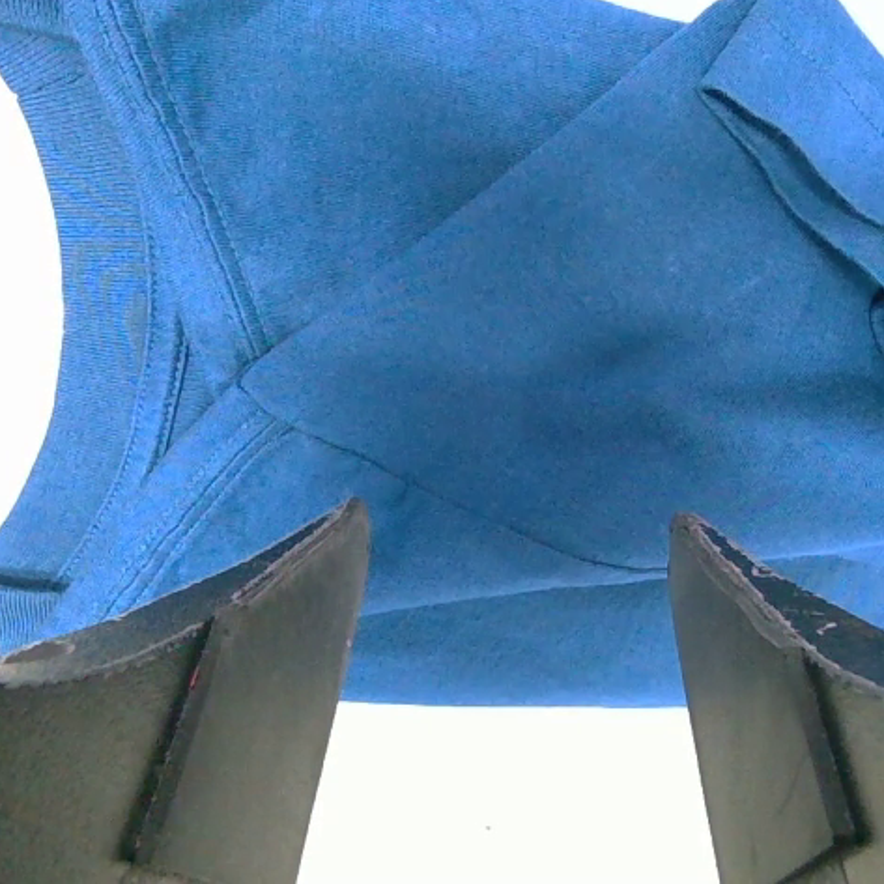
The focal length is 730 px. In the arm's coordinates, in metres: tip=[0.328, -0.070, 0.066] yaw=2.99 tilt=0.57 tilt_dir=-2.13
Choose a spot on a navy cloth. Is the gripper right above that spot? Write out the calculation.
Navy cloth: at (541, 271)
Spot straight below the gripper: (483, 454)
Gap right in the picture ≈ 0.015 m
Gap up in the picture ≈ 0.046 m
Picture right, in the arm's axes = (cos(yaw), sin(yaw)) = (cos(2.99), sin(2.99)) = (-0.989, 0.151)
Picture up, in the arm's axes = (-sin(yaw), cos(yaw)) = (-0.151, -0.989)
Move = gap right · picture right + gap up · picture up = 0.015 · (-0.989, 0.151) + 0.046 · (-0.151, -0.989) = (-0.022, -0.043) m
Target = tip + move = (0.328, -0.070) + (-0.022, -0.043) = (0.306, -0.113) m
Length of the move = √((-0.022)² + (-0.043)²) = 0.048 m
Lined up (within 0.02 m)? 0.048 ≥ 0.02, so no
